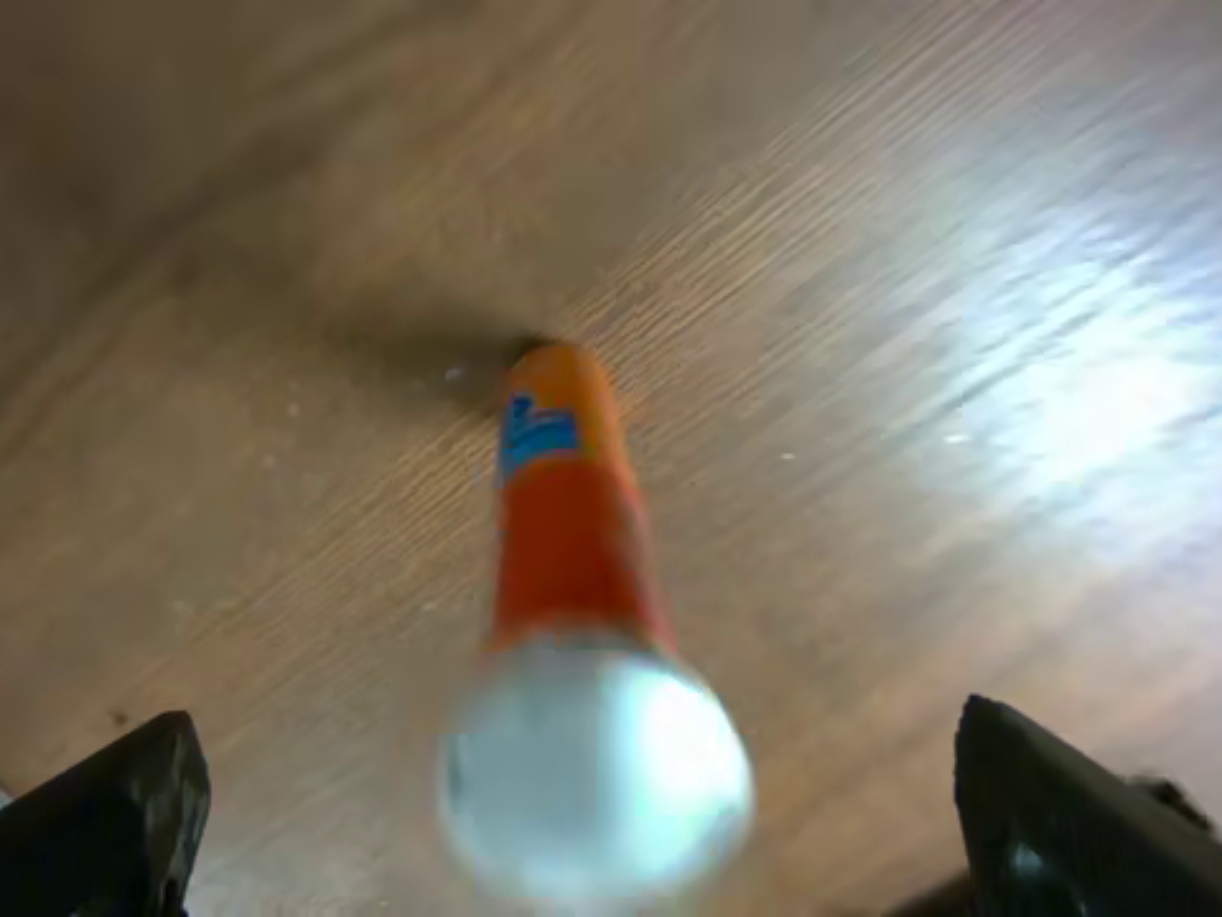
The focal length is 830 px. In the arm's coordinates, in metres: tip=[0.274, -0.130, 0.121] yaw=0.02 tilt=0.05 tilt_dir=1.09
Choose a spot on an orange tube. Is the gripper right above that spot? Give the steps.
Orange tube: pixel (568, 520)
Spot straight below the gripper: (545, 759)
Gap right in the picture ≈ 0.004 m
Gap up in the picture ≈ 0.013 m
Picture right, in the arm's axes = (cos(yaw), sin(yaw)) = (cos(0.02), sin(0.02)) = (1.000, 0.020)
Picture up, in the arm's axes = (-sin(yaw), cos(yaw)) = (-0.020, 1.000)
Move = gap right × picture right + gap up × picture up = 0.004 × (1.000, 0.020) + 0.013 × (-0.020, 1.000) = (0.004, 0.013) m
New position = tip + move = (0.274, -0.130) + (0.004, 0.013) = (0.278, -0.117) m
Distance to move = √(0.004² + 0.013²) = 0.014 m
Lined up (within 0.02 m)? 0.014 < 0.02, so yes
